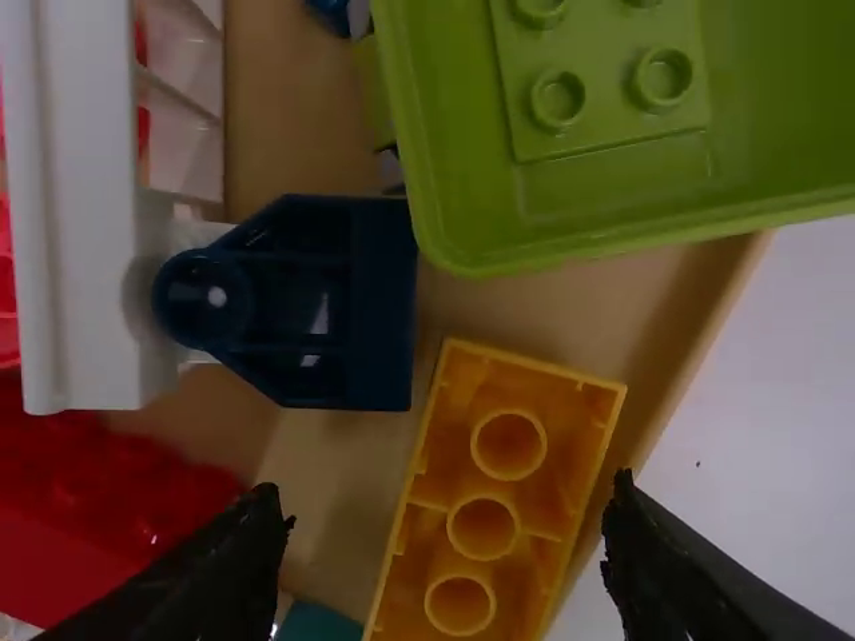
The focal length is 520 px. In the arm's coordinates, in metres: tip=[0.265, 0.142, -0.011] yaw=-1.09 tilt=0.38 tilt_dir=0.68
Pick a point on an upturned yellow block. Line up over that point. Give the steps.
Upturned yellow block: pixel (484, 525)
Going straight down, the gripper lands at: (441, 514)
Offset right in the picture ≈ 0.008 m
Offset up in the picture ≈ -0.003 m
Picture right, in the arm's axes = (cos(yaw), sin(yaw)) = (cos(-1.09), sin(-1.09)) = (0.462, -0.887)
Picture up, in the arm's axes = (-sin(yaw), cos(yaw)) = (0.887, 0.462)
Move = offset right · picture right + offset up · picture up = 0.008 · (0.462, -0.887) + (-0.003) · (0.887, 0.462) = (0.001, -0.008) m
New position = tip + move = (0.265, 0.142) + (0.001, -0.008) = (0.266, 0.134) m
Length of the move = √(0.001² + (-0.008)²) = 0.008 m
Lined up before the move (within 0.02 m)? 0.008 < 0.02, so yes
